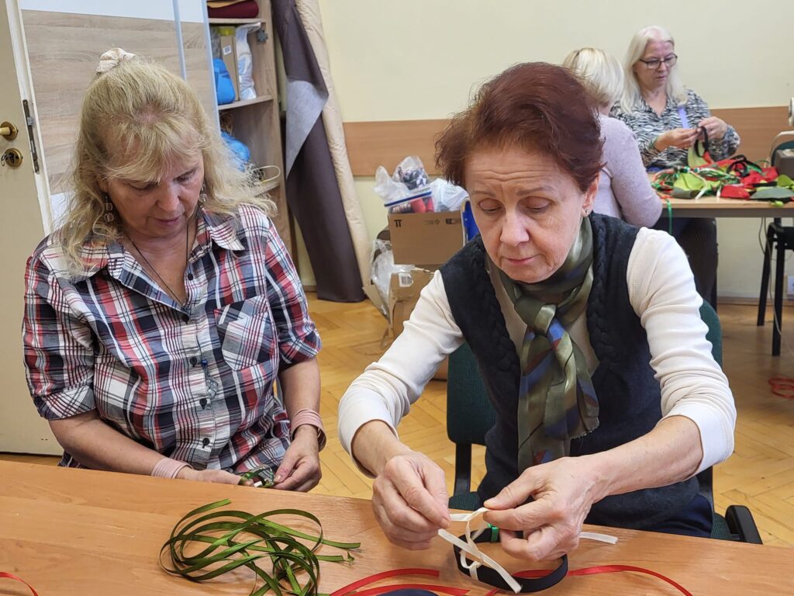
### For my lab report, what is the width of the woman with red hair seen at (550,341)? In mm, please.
Approximately 402 millimeters.

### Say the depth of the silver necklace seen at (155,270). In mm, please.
The camera is 1665 millimeters from the silver necklace seen at (155,270).

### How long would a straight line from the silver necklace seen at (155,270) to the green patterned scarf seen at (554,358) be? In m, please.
Best guess: 0.573 meters.

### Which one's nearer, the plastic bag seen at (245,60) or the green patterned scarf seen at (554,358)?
Pretty sure it's the green patterned scarf.

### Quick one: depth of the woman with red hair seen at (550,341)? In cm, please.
Depth: 141.5 centimeters.

